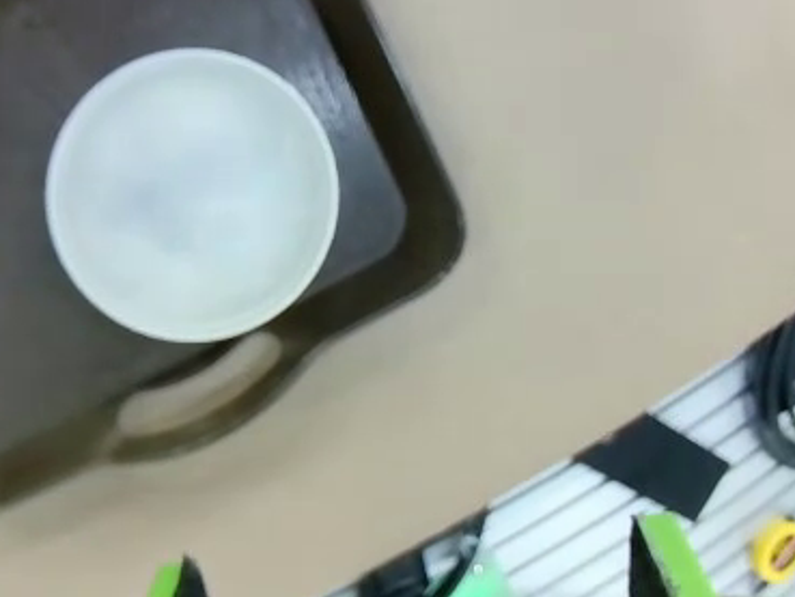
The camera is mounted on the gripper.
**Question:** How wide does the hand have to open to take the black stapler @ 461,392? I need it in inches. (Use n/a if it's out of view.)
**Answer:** n/a

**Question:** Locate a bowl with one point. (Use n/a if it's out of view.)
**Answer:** 190,195

